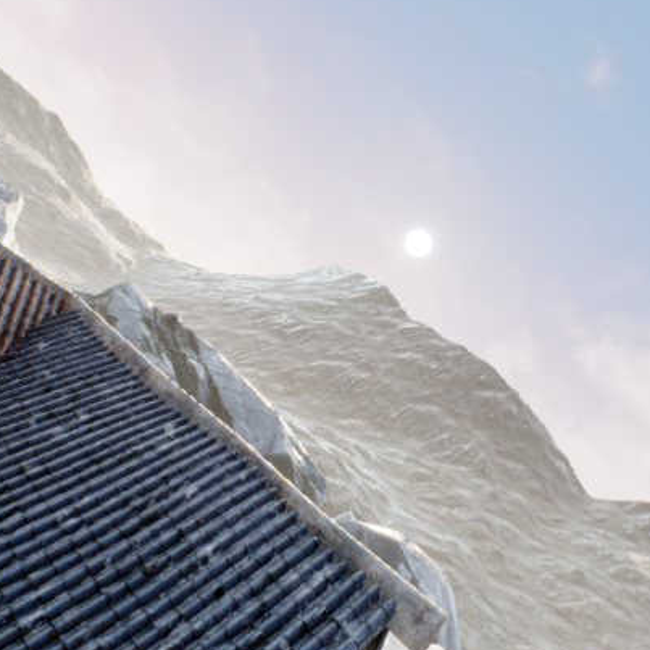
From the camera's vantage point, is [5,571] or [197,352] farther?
[197,352]

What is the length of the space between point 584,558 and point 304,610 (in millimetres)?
82173

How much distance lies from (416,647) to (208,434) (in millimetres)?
3320

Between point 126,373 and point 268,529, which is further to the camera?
point 126,373

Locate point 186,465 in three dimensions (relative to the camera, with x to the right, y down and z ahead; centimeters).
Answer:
(-153, 158, 581)

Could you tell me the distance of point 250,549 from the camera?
4947 millimetres

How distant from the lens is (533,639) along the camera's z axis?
43.8m

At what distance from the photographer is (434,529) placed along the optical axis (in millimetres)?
55530

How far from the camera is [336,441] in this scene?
63771 mm

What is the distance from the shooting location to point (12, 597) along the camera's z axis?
4421 mm

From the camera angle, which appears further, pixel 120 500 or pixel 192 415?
pixel 192 415

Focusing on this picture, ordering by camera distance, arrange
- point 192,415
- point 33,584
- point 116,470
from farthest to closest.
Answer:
point 192,415 → point 116,470 → point 33,584

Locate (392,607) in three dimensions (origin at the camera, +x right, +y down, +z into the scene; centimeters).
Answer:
(61, 251, 448)

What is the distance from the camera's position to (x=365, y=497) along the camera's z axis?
1954 inches

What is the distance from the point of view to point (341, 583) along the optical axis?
15.5 feet

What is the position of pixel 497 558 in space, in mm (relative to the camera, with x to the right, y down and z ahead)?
(19647, 26616, 56741)

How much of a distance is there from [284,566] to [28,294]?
6227 millimetres

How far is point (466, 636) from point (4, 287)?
40.2 meters

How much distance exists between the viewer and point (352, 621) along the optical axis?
438 cm

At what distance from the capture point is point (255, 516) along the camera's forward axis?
17.3 ft

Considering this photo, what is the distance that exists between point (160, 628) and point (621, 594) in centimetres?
7858

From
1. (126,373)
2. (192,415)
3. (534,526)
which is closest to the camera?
(192,415)

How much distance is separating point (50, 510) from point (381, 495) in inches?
2094
